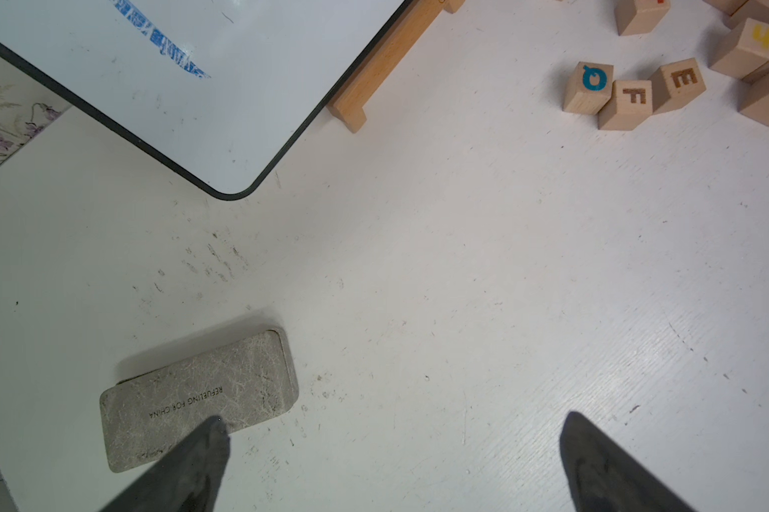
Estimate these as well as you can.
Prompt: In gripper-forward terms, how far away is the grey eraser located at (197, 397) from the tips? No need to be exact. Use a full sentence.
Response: The approach-axis offset between the TCP and the grey eraser located at (197, 397) is 13 centimeters.

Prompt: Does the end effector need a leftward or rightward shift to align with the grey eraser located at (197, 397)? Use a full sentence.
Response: In this image, the grey eraser located at (197, 397) sits on the gripper's left.

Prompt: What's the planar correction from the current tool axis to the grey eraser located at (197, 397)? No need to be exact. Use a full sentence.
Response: The in-plane displacement from the gripper axis to the grey eraser located at (197, 397) amounts to 17 centimeters to the left and 15 centimeters down.

